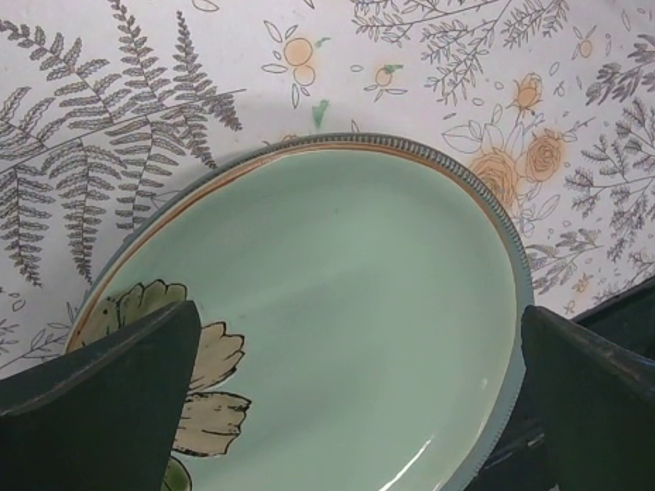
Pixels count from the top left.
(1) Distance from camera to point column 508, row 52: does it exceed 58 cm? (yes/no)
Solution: no
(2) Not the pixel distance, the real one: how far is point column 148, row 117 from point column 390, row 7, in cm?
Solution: 11.7
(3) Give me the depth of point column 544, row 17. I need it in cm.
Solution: 28.5
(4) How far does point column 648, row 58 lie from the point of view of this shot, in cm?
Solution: 32.5
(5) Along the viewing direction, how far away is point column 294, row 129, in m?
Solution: 0.244
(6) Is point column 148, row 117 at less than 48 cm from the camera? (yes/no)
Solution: yes
